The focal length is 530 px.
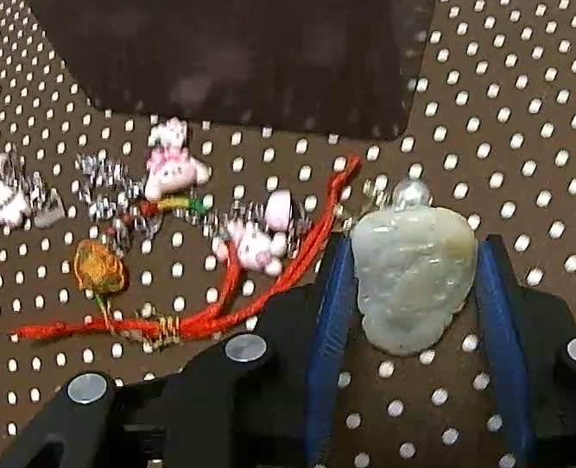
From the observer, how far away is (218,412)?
0.248ft

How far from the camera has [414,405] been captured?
0.138 meters

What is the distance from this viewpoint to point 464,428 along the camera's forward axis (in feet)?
0.428

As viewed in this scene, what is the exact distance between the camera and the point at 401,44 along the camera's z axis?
155 mm

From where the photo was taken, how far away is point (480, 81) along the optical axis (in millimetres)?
181

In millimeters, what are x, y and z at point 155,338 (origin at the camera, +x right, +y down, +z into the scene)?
(-43, 34, 166)

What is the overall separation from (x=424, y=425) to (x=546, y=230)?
6.9cm

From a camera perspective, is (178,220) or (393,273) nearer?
(393,273)

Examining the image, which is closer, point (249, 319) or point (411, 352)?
point (411, 352)

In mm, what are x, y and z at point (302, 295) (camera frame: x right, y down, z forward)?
(3, 12, 103)

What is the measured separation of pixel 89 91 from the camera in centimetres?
21.5

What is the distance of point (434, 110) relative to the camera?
182mm

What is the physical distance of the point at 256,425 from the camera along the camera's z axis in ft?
0.255

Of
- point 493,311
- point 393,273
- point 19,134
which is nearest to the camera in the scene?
point 493,311

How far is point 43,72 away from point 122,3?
5.03 inches

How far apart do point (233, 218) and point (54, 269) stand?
76 mm

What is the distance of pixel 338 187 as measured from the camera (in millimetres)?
172

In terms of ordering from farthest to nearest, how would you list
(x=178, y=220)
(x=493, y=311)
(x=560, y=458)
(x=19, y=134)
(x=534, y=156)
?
(x=19, y=134)
(x=178, y=220)
(x=534, y=156)
(x=493, y=311)
(x=560, y=458)

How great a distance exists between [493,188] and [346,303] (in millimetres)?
76

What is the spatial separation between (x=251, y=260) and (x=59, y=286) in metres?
0.080

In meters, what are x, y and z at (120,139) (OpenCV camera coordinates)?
(-0.071, -0.036, 0.215)

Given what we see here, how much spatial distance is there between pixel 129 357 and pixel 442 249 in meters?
0.106

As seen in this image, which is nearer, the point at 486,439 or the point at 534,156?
the point at 486,439
